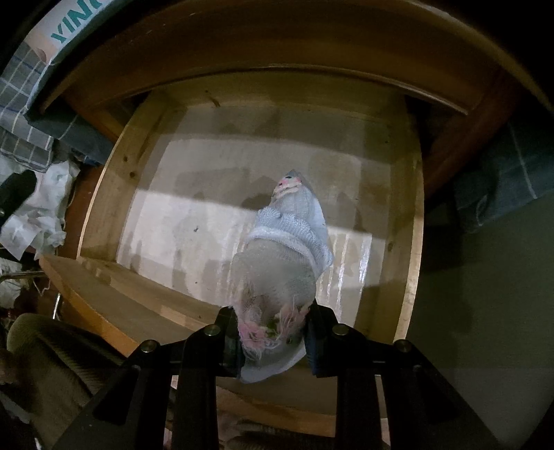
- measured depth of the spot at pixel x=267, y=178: 238 mm
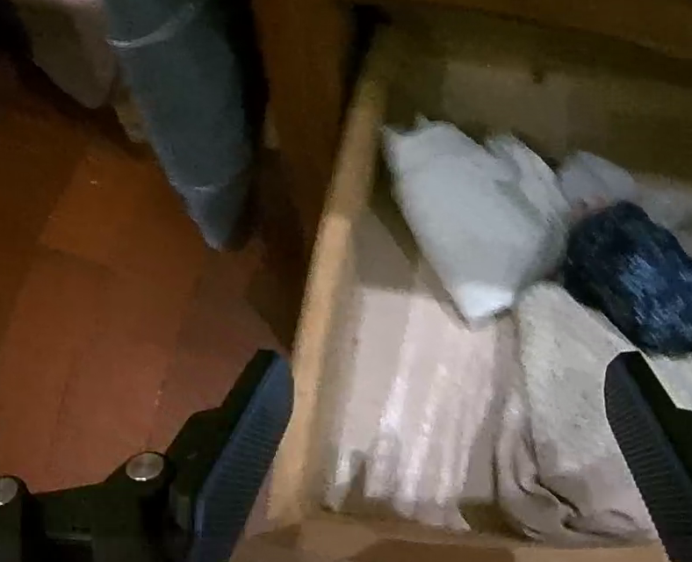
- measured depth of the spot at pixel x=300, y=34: 210 mm
